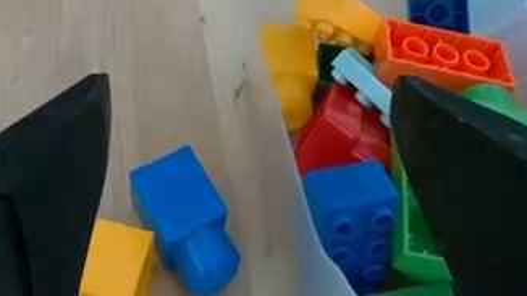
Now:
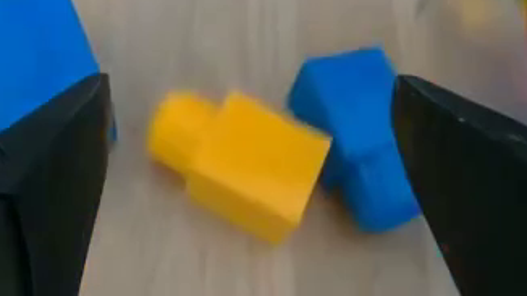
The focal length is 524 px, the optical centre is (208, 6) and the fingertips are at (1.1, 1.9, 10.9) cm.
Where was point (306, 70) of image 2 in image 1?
[133, 178]
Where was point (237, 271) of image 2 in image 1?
out of view
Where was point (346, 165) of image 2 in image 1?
[171, 249]
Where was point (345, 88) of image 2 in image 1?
[166, 185]
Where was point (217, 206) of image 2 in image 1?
out of view
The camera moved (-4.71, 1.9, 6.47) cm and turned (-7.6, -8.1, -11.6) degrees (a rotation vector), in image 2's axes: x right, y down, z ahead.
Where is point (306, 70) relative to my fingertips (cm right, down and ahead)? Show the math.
In image 1: (133, 178)
Lens distortion: small
Without the rotation = (133, 178) rotated by (7.6, 8.1, 11.6) degrees = (184, 92)
Parallax in x = 184 - 306 = -122 px
Pixels from centre = 184 - 208 = -24 px
Depth = (focal length · move right - pixels from centre · move ahead) / parallax = (524 · (-4.71) - (-24) · 6.47) / (-122) = (-2468.04 - (-155.28)) / (-122) = -2312.76 / (-122) = 19.0 cm
Right of the camera = (x - centre x) · depth / focal length = (306 - 208) · 19.0 / 524 = 3.6 cm
Down from the camera = (y - centre y) · depth / focal length = (70 - 6) · 19.0 / 524 = 2.3 cm
From the fingertips = (right, down, depth) - fingertips = (3.6, 2.3, 19.0) - (1.1, 1.9, 10.9) = (2.5, 0.4, 8.1) cm
Is that point where the fingertips would close? no
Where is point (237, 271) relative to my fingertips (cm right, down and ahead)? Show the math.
In image 1: out of view, so can't triangulate
Depth ≈ 17.0 cm
Right of the camera = (x - centre x) · depth / focal length = (237 - 208) · 17.0 / 524 = 0.9 cm
Down from the camera = (y - centre y) · depth / focal length = (271 - 6) · 17.0 / 524 = 8.6 cm
From the fingertips = (right, down, depth) - fingertips = (0.9, 8.6, 17.0) - (1.1, 1.9, 10.9) = (-0.2, 6.7, 6.1) cm
Is that point where the fingertips would close? no
